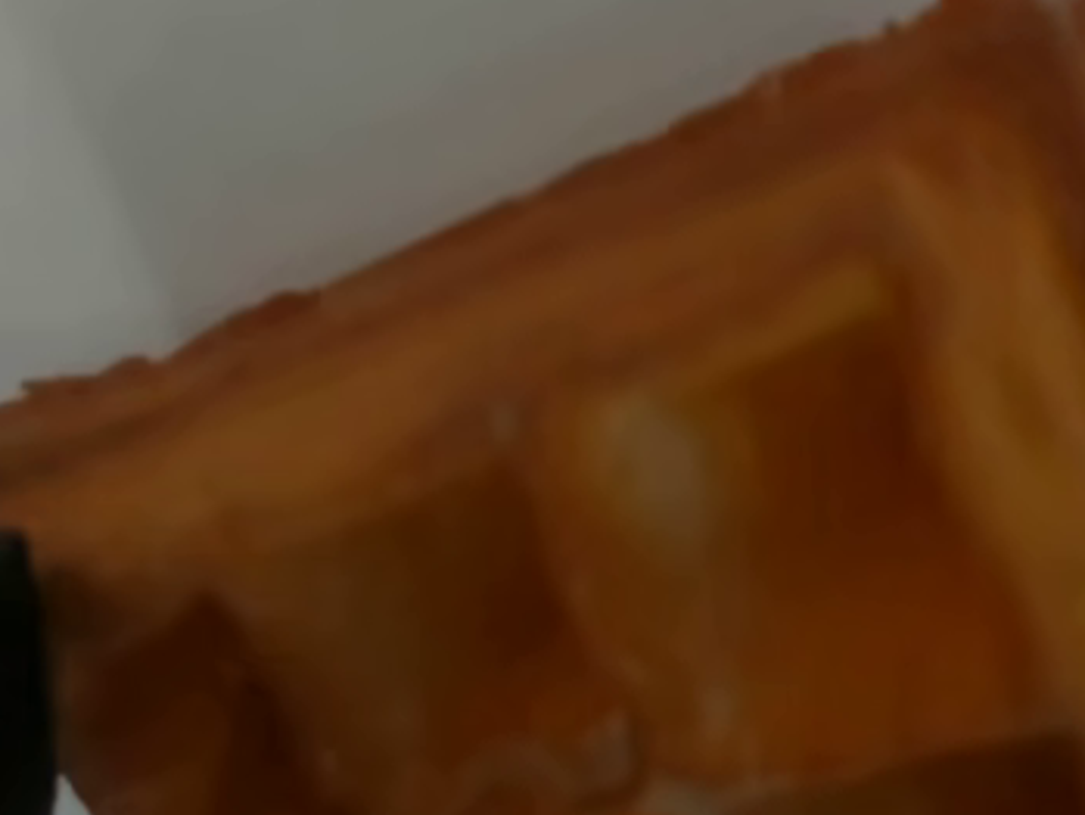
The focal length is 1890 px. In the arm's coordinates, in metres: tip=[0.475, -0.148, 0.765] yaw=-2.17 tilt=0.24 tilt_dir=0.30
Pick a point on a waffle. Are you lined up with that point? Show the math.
Waffle: at (732, 486)
Spot straight below the gripper: (714, 676)
Error right in the picture ≈ 0.003 m
Error up in the picture ≈ 0.019 m
Picture right, in the arm's axes = (cos(yaw), sin(yaw)) = (cos(-2.17), sin(-2.17)) = (-0.564, -0.826)
Picture up, in the arm's axes = (-sin(yaw), cos(yaw)) = (0.826, -0.564)
Move = error right × picture right + error up × picture up = 0.003 × (-0.564, -0.826) + 0.019 × (0.826, -0.564) = (0.014, -0.013) m
Goal = tip + move = (0.475, -0.148) + (0.014, -0.013) = (0.489, -0.161) m
Length of the move = √(0.014² + (-0.013)²) = 0.019 m
Lined up (within 0.02 m)? 0.019 < 0.02, so yes
